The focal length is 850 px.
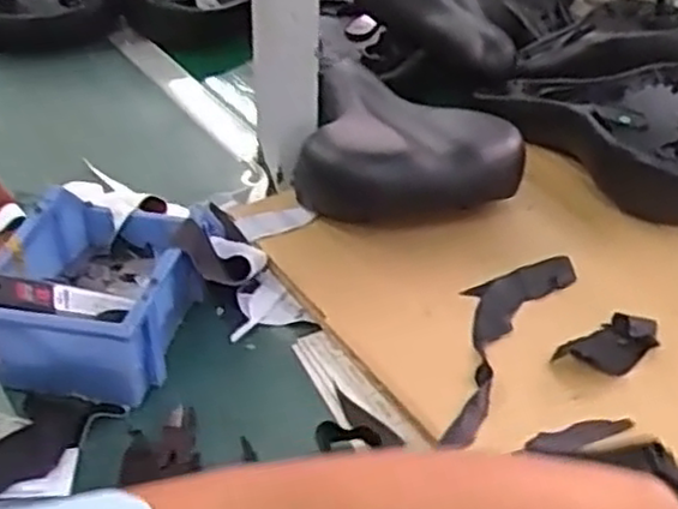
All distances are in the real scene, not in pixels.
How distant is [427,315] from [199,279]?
173mm

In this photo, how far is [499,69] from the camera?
828mm

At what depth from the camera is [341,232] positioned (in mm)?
707

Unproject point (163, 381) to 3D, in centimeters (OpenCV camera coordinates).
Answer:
(-11.8, 8.6, 57.2)

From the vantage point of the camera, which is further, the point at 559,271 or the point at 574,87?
the point at 574,87

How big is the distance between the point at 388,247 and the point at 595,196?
0.21 meters

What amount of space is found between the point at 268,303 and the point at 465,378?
0.531ft

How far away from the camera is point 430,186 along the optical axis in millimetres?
680

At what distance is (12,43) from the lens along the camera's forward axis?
3.262ft

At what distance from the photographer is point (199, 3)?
102.8 centimetres

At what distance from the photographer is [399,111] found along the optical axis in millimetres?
747

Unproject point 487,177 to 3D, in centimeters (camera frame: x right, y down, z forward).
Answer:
(11.8, -6.1, 67.8)

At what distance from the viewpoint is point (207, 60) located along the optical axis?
3.418 ft

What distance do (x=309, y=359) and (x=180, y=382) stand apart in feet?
0.30

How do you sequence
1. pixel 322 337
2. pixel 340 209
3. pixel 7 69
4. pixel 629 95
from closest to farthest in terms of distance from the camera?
pixel 322 337 < pixel 340 209 < pixel 629 95 < pixel 7 69

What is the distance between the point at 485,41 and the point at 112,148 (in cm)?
41.0

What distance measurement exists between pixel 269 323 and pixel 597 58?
1.553 ft

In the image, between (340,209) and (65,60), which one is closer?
(340,209)

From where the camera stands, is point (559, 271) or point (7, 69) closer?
point (559, 271)

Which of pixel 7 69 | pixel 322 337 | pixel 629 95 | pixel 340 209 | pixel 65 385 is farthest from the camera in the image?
pixel 7 69

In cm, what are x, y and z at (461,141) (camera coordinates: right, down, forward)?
(10.0, -9.3, 70.0)

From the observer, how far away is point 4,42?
3.258 feet

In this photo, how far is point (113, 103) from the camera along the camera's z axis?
3.126 feet
